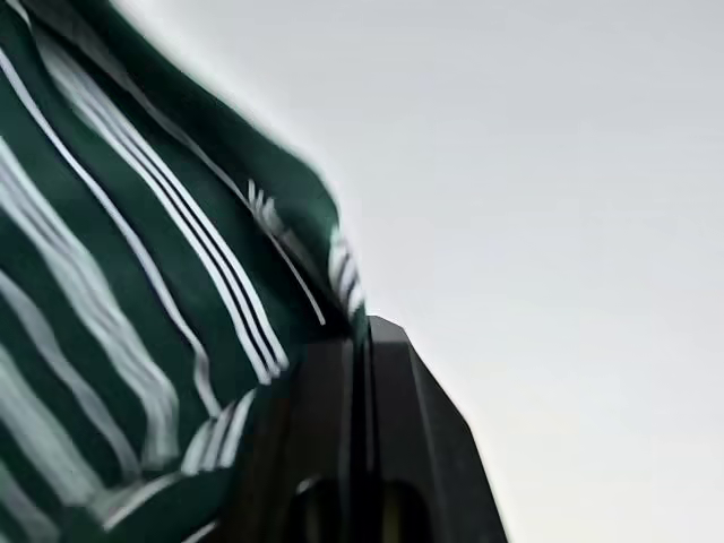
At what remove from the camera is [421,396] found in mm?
65

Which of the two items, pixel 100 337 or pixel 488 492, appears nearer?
pixel 488 492

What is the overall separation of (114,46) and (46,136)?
5.6 cm

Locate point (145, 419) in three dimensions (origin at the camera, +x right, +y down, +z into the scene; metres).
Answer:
(-0.091, 0.052, 0.145)

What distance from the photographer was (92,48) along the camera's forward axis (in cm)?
15.7

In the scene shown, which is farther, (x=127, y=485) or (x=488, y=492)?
(x=127, y=485)

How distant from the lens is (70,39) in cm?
15.8

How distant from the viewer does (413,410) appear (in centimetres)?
6.3

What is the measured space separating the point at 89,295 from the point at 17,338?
3.4cm

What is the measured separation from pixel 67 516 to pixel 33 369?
6.1 centimetres

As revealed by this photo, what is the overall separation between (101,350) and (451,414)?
155 mm

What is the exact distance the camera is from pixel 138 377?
0.483ft

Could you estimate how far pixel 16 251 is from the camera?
15.4 cm

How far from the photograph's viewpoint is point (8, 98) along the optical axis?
162 millimetres

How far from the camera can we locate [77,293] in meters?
0.154

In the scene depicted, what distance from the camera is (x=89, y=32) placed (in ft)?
0.507

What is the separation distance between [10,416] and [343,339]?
15.7cm

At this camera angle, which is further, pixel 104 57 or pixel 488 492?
pixel 104 57

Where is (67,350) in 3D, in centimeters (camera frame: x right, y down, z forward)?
(-12.7, 2.4, 14.8)

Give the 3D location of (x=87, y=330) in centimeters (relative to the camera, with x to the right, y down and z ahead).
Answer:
(-12.0, 1.6, 15.1)
